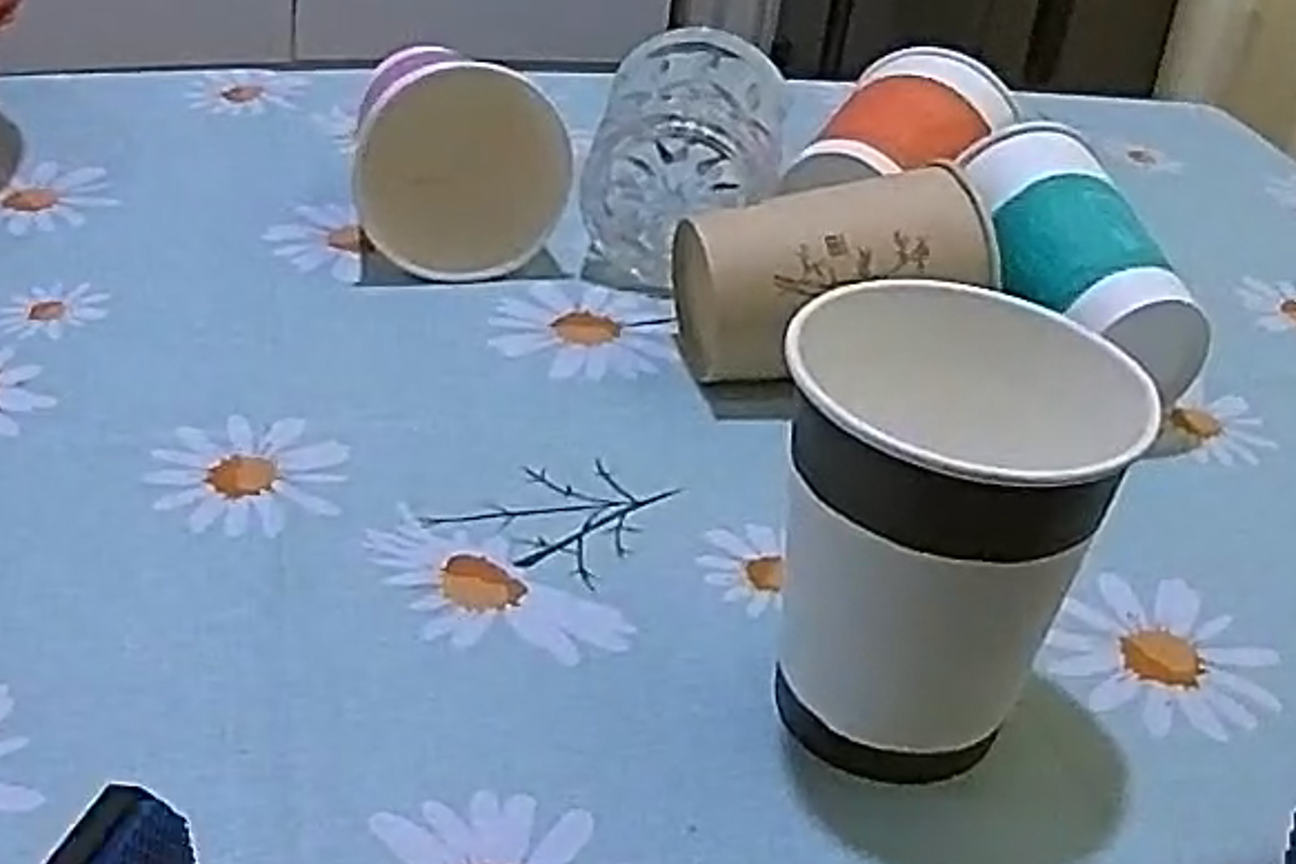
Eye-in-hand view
- left or right: which way must the teal-banded cup at column 1070, row 240 shift to be centred horizontally in the frame? Answer in JSON.
- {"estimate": "left"}
- The black-banded paper cup at column 921, row 631 remains still. In the picture, must the teal-banded cup at column 1070, row 240 travel down or up to get to it? Answer in JSON.
- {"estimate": "down"}
- Does the black-banded paper cup at column 921, row 631 need to be pushed right or left to be horizontally centred in the photo? Answer in JSON.
- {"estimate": "left"}
- Is the measured width of the black-banded paper cup at column 921, row 631 below 20 cm? Answer in JSON.
- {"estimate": true}
- Thinking about the teal-banded cup at column 1070, row 240, would the black-banded paper cup at column 921, row 631 need to go farther away from the camera or closer to the camera to end up in the same spot? Answer in JSON.
- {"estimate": "farther"}
